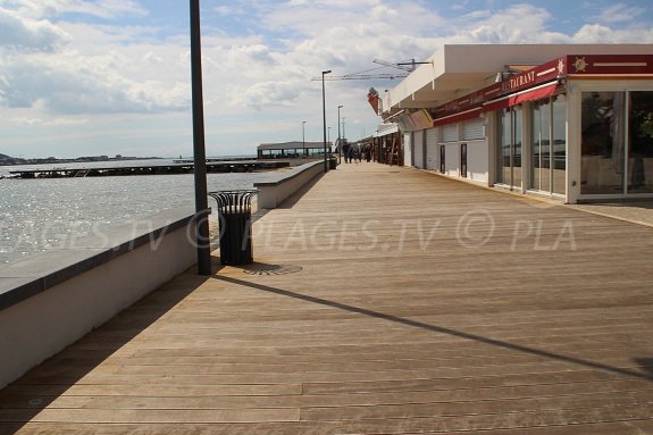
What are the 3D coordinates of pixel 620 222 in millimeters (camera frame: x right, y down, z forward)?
(5226, 81, 11646)

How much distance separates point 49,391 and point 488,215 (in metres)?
10.8

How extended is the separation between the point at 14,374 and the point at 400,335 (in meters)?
2.71

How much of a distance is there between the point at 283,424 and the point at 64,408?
1307 mm

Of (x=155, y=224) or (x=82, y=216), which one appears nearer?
(x=155, y=224)

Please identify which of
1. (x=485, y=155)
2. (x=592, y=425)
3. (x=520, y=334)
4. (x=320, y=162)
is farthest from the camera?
(x=320, y=162)

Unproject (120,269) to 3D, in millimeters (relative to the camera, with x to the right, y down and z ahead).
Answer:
(-1896, 482, 6083)

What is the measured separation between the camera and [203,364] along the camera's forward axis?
4491 millimetres

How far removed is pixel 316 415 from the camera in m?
3.59

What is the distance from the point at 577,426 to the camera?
11.1 ft

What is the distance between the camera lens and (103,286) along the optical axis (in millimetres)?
5663

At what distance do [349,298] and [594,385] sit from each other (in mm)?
2888

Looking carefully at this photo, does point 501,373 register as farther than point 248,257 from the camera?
No

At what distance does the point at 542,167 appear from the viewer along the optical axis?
17.2m

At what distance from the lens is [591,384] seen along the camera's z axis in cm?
394

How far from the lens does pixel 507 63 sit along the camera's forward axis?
2236 cm

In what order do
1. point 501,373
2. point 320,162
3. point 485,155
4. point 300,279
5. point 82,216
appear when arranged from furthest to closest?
point 320,162 > point 82,216 > point 485,155 > point 300,279 > point 501,373

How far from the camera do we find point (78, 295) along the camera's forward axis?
5.19 meters

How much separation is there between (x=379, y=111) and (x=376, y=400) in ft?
181

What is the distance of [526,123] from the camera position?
18.1 m

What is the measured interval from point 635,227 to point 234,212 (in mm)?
6837

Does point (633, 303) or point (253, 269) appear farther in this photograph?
point (253, 269)

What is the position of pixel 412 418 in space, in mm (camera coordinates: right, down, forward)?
(464, 1081, 3520)
